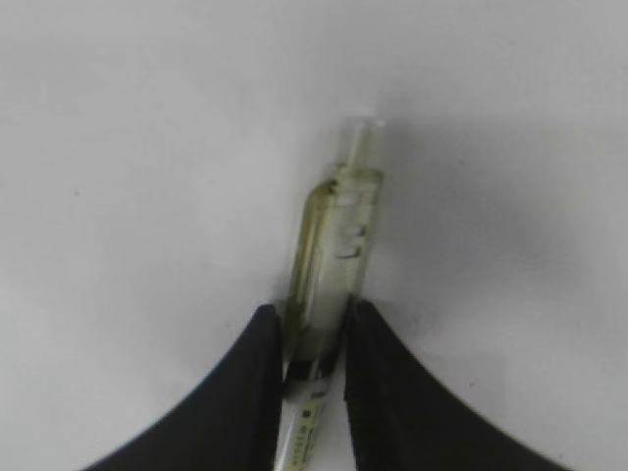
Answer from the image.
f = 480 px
farther one between the point at x=479, y=437 and the point at x=580, y=424 ... point at x=580, y=424
less depth (the point at x=386, y=21 vs the point at x=135, y=240) ... point at x=386, y=21
the point at x=294, y=86 camera depth (meters) ... 0.108
